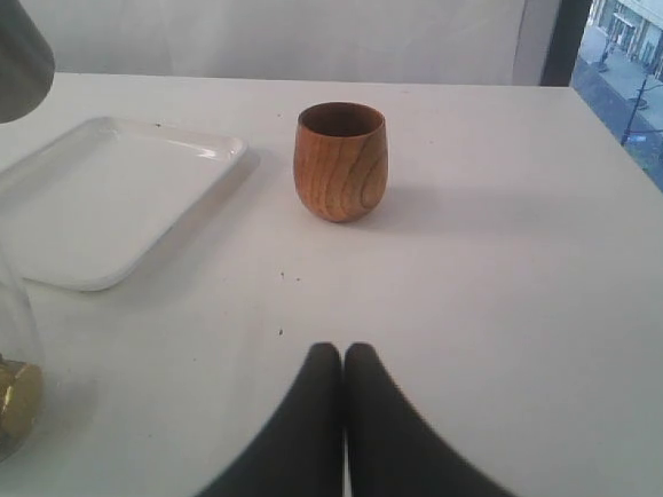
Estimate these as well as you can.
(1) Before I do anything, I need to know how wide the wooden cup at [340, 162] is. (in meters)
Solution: Looks like 0.073 meters.
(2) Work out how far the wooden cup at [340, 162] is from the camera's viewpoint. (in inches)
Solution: Its depth is about 16.4 inches.
